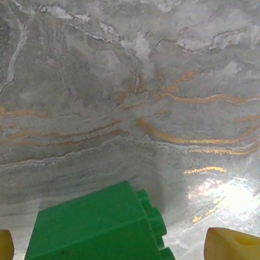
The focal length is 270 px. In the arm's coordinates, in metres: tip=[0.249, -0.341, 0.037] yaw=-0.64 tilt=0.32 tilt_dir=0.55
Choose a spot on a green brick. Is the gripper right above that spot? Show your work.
Green brick: at (100, 252)
Spot straight below the gripper: (107, 244)
Error right in the image: about -0.004 m
Error up in the image: about 0.003 m
Image right, in the arm's axes = (cos(yaw), sin(yaw)) = (cos(-0.64), sin(-0.64)) = (0.802, -0.597)
Image up, in the arm's axes = (-sin(yaw), cos(yaw)) = (0.597, 0.802)
Move = error right * image right + error up * image up = -0.004 * (0.802, -0.597) + 0.003 * (0.597, 0.802) = (-0.001, 0.005) m
New position = tip + move = (0.249, -0.341) + (-0.001, 0.005) = (0.248, -0.336) m
Length of the move = sqrt((-0.001)^2 + 0.005^2) = 0.005 m
Lined up (within 0.02 m)? 0.005 < 0.02, so yes
